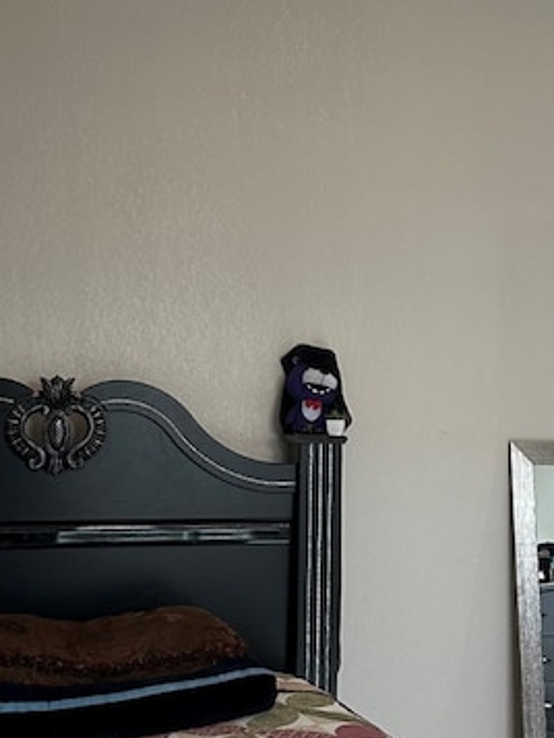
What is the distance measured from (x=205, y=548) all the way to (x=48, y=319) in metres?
0.72

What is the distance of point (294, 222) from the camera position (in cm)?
347

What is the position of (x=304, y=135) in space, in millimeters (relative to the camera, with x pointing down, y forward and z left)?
(-651, 3493, -78)

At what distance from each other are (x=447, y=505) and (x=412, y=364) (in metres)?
0.41

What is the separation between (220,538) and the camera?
3297mm

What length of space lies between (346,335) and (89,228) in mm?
767

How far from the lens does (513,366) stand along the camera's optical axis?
3.67 m

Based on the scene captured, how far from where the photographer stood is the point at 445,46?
3625 mm

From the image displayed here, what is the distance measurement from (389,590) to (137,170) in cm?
135

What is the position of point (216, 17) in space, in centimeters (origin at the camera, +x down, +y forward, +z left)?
(-96, 343, 17)

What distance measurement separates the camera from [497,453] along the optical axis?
364cm

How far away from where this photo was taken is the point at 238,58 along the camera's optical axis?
3439 mm

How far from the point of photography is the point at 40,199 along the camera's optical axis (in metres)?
3.27

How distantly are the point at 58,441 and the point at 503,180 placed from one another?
4.92 feet

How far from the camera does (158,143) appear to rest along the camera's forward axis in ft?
11.1

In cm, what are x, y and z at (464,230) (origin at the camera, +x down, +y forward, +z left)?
(-40, 363, -54)

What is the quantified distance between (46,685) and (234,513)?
79cm

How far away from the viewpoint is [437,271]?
11.8ft
